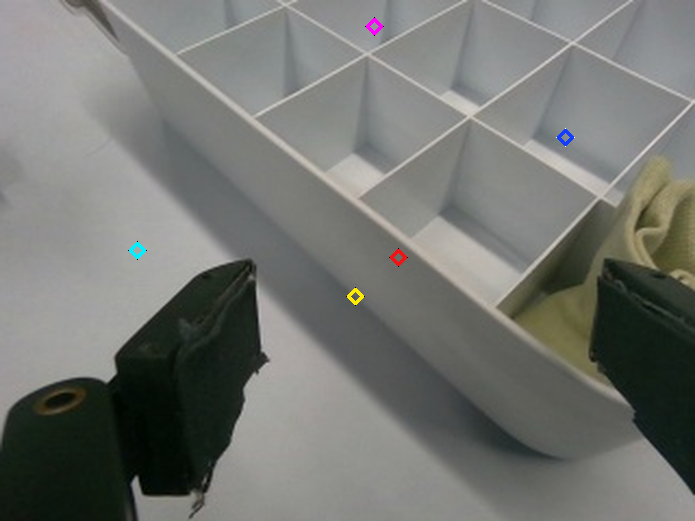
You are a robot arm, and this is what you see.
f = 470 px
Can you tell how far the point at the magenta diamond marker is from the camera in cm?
About 29.6 centimeters.

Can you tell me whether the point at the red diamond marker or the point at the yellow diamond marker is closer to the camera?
The point at the red diamond marker.

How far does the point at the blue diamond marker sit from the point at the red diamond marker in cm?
About 16.6 centimeters.

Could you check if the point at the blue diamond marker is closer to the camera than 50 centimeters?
Yes.

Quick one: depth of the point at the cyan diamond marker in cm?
About 23.3 centimeters.

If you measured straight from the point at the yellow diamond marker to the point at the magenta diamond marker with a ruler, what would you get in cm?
About 18.4 centimeters.

